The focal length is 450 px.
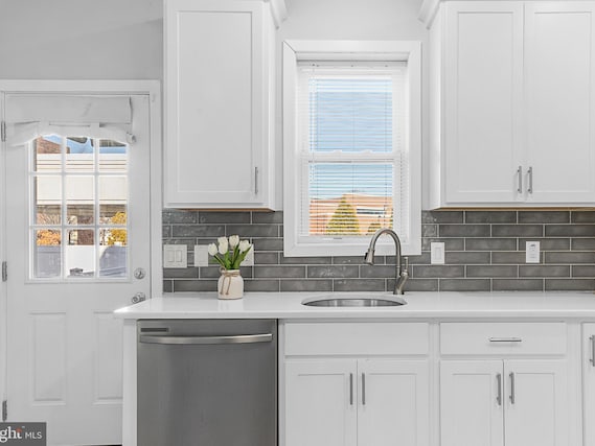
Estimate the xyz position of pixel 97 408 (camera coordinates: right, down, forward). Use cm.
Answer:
(-112, 104, 254)

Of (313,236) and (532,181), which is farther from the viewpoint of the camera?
(313,236)

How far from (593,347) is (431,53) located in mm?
1674

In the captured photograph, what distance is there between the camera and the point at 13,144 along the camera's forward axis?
8.44 feet

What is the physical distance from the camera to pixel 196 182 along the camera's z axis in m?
2.21

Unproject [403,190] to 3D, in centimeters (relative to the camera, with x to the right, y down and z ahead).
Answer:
(62, -19, 261)

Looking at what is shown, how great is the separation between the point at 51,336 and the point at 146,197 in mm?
944

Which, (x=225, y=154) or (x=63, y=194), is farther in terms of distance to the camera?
(x=63, y=194)

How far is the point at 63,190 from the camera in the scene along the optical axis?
2.60 m

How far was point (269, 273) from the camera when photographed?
2.55m

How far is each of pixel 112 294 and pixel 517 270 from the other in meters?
2.30

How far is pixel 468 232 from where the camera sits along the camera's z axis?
8.28 feet

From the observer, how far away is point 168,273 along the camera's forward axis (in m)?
2.56

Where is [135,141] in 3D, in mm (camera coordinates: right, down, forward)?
(-922, -465, 2574)

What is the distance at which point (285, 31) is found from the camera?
255 centimetres

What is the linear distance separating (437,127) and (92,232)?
200 cm

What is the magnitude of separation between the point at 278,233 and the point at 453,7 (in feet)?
4.85

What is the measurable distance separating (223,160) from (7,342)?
163 centimetres

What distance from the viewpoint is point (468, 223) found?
2.52 metres

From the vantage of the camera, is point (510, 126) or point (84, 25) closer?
point (510, 126)

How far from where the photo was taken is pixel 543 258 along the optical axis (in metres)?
2.51
